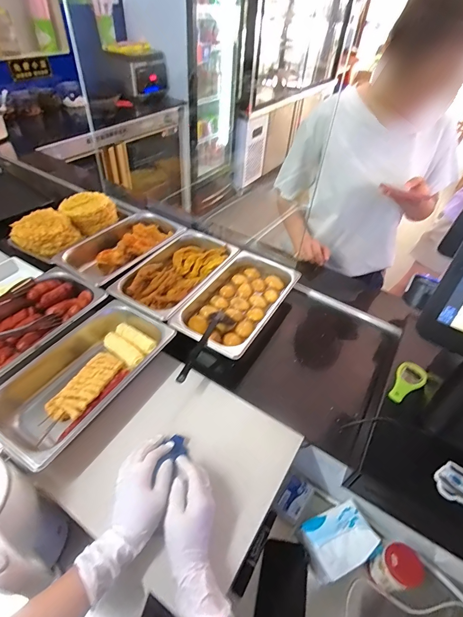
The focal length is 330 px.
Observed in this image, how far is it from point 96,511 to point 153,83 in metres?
2.429

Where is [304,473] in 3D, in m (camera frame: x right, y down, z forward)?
(0.153, 0.346, 0.688)

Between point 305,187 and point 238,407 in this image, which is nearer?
point 238,407

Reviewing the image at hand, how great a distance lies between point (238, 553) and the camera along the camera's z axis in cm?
46.3

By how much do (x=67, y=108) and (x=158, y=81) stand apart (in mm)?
638

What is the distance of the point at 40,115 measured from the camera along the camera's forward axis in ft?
6.123

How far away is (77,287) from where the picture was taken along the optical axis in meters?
0.749

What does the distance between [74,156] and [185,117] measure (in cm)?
92.6

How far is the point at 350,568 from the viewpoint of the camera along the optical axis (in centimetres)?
54.0

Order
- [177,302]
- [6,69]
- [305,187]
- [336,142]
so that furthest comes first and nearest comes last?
1. [6,69]
2. [305,187]
3. [336,142]
4. [177,302]

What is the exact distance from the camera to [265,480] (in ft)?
1.739

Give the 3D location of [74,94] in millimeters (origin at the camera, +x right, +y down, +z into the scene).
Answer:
(-922, -1251, 1927)

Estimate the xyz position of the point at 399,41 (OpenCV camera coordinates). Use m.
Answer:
(0.344, -0.546, 0.674)

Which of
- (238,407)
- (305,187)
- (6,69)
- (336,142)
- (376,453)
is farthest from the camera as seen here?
(6,69)

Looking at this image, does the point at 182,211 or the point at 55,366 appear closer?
the point at 55,366

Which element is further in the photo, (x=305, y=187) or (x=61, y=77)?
(x=61, y=77)

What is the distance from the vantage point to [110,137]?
5.921 ft

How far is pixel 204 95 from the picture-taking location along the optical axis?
93.11 inches

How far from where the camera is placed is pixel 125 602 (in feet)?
1.745

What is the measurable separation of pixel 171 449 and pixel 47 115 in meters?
2.136

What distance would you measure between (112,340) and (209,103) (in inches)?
91.76

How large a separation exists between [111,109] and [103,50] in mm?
348

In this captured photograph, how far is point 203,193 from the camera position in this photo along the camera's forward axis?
2735 millimetres
